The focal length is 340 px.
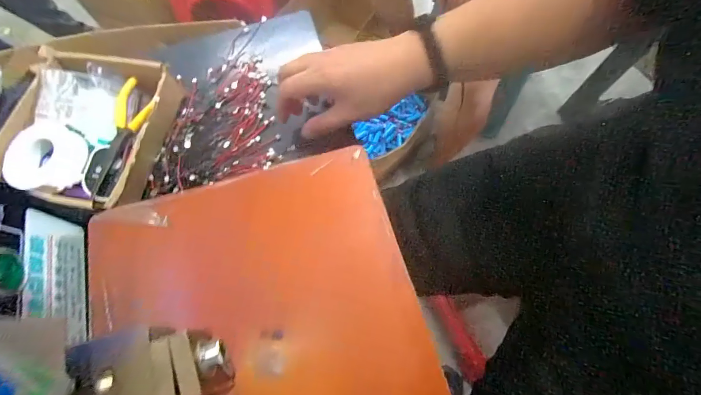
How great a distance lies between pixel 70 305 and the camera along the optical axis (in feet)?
0.829

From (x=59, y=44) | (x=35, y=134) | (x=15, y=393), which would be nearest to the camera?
(x=15, y=393)

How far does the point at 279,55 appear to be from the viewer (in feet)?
1.369

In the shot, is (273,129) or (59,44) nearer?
(273,129)

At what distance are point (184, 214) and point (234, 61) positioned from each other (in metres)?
0.257

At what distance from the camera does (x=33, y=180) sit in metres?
0.323

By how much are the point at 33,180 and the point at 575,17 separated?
0.543 metres

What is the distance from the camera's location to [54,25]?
116.9 centimetres

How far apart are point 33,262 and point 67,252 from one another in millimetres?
29

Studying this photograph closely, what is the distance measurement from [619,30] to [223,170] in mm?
414

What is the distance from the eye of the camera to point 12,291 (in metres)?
0.196

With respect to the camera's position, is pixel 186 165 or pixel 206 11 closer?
pixel 186 165

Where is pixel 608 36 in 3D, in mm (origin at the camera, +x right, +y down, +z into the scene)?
(247, -155, 331)

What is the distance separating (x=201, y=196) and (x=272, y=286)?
0.085m

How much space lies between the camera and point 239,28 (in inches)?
31.83

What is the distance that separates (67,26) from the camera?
3.914 ft

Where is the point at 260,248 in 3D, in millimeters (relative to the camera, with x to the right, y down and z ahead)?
(-70, 39, 260)

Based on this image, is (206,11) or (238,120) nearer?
(238,120)

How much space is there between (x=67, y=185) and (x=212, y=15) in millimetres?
766

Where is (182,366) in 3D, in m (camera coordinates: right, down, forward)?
(-0.054, 0.055, 0.109)

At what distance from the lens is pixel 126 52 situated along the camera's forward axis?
0.834 meters

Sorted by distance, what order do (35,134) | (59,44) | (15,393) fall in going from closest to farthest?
(15,393), (35,134), (59,44)

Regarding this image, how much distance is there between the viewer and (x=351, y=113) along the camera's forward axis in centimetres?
32.6
